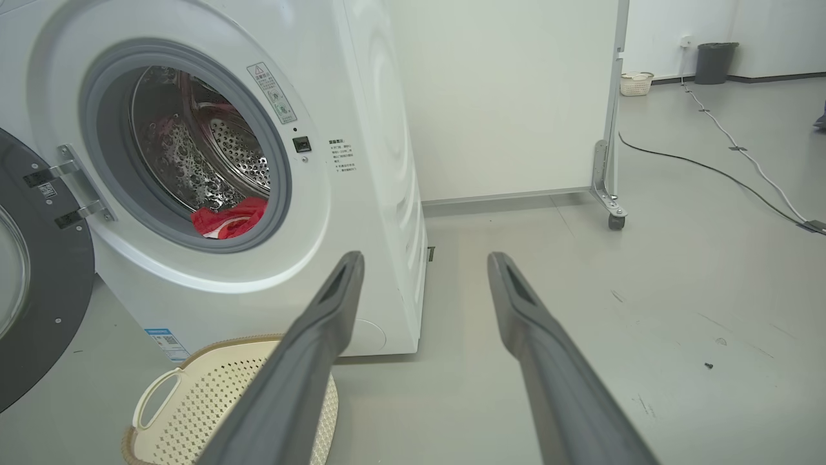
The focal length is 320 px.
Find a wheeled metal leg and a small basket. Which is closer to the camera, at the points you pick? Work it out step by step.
Wheeled metal leg: at (617, 214), depth ~ 93.5 cm
Small basket: at (168, 441), depth ~ 49.2 cm
Comparison: 49.2 < 93.5
Answer: small basket
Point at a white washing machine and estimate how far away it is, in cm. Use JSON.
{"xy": [113, 92], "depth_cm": 45.2}
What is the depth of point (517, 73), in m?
0.879
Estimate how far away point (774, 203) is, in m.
0.942
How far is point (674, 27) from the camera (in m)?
2.241
